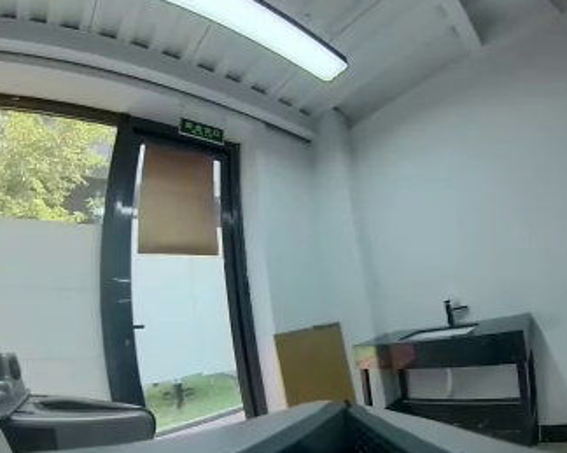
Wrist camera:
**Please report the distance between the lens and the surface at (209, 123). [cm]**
225.4 centimetres

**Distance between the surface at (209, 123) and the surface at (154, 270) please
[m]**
1.254 metres

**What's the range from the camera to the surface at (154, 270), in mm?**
1814 millimetres

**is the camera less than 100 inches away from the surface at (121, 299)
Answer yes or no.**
Yes

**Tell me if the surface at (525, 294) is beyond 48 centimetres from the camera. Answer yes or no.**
Yes

